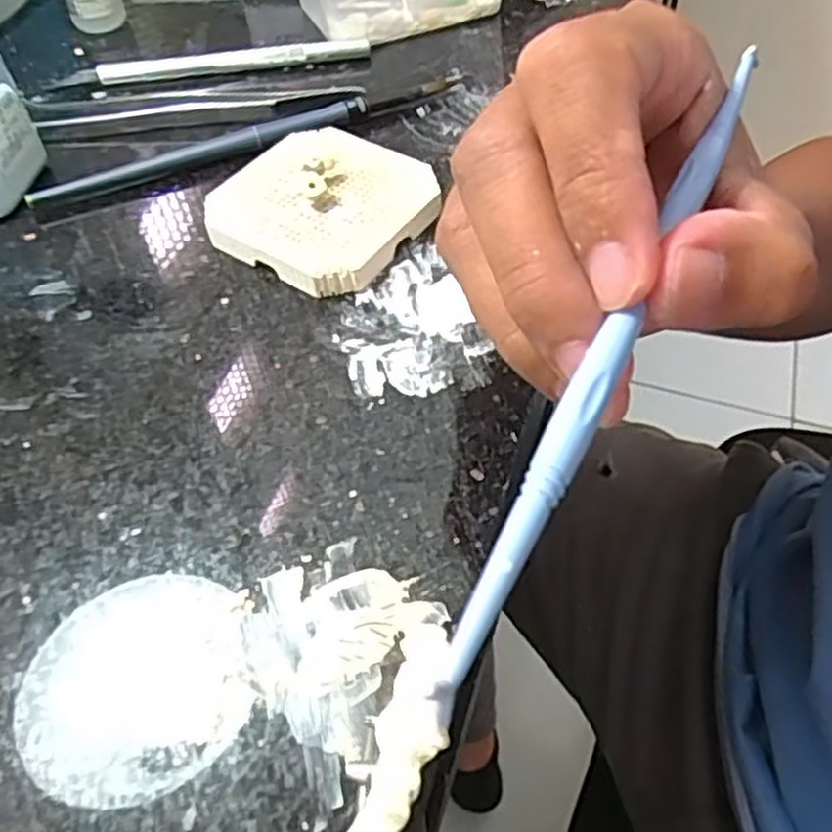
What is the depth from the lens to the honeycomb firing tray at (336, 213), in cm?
26.5
